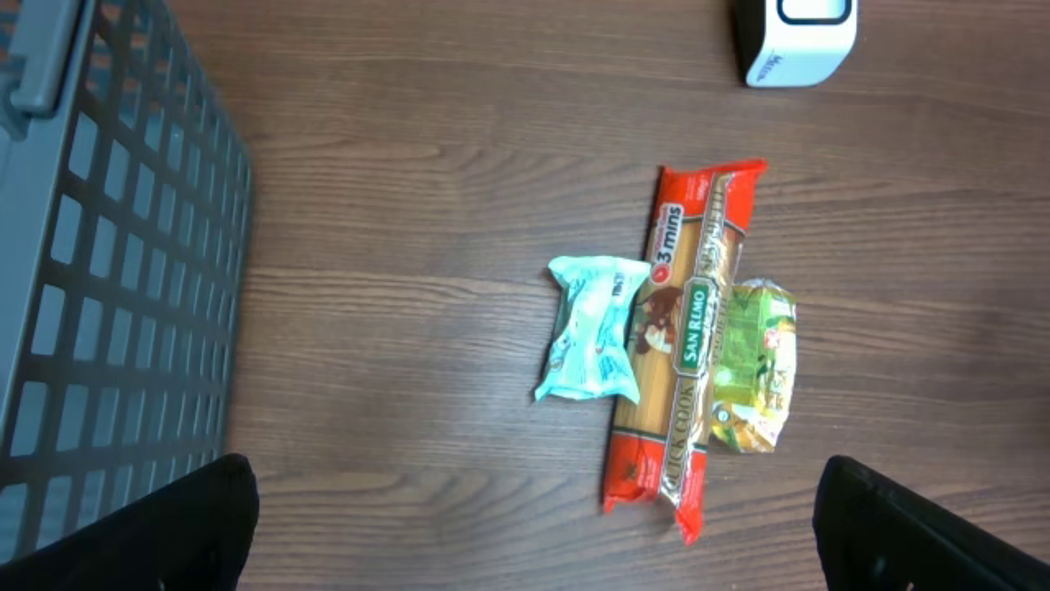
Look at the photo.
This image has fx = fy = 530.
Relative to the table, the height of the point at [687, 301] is 4.8 centimeters.
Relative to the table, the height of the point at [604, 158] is 0.0 centimeters.
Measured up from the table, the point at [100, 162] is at 22.0 centimeters.
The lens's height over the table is 45.0 centimeters.
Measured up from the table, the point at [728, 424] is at 3.1 centimeters.
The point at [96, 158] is 22.3 centimeters above the table.
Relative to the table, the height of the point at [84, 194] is 22.6 centimeters.
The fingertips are 34.9 centimeters off the table.
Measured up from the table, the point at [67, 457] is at 20.1 centimeters.
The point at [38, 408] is 22.4 centimeters above the table.
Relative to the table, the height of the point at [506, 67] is 0.0 centimeters.
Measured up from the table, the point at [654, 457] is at 4.7 centimeters.
